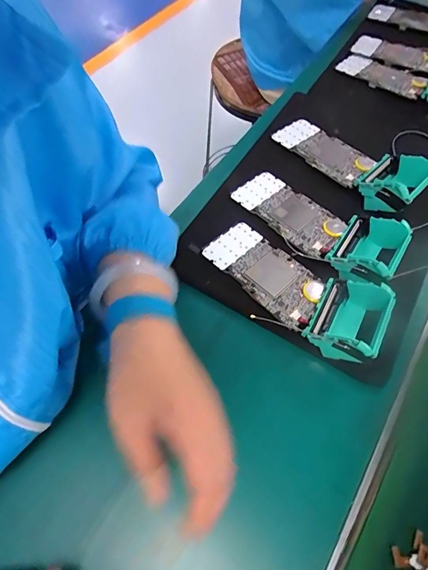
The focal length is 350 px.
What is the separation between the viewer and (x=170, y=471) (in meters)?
0.212

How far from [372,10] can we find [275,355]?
27.21 inches

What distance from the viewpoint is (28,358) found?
208 mm

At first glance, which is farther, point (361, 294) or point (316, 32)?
point (316, 32)

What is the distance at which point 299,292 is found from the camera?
0.344 m

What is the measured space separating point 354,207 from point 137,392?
320 millimetres

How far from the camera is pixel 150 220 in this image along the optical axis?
29.1 centimetres

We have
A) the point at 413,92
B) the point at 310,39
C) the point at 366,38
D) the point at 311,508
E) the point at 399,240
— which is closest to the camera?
the point at 311,508

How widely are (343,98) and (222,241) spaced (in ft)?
1.164

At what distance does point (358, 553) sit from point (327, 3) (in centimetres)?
76.8

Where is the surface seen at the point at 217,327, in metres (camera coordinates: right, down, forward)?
(0.004, 0.044, 0.357)

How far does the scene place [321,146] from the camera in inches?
17.65

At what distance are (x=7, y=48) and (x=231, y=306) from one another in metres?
0.260

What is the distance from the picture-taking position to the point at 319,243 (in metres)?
0.369

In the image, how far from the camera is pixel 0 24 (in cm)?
15.6

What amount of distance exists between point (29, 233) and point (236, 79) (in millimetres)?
956

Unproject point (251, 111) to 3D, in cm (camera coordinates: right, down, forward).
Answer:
(10.0, -46.6, 92.5)

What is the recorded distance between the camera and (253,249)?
373mm

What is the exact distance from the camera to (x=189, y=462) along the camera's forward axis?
0.690 ft

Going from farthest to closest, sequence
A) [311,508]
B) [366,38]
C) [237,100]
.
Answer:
[237,100], [366,38], [311,508]

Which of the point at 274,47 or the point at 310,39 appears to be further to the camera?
the point at 274,47

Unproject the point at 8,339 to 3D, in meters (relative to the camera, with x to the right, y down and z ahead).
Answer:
(-0.121, 0.032, 0.203)

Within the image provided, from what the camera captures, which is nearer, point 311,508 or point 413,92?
point 311,508
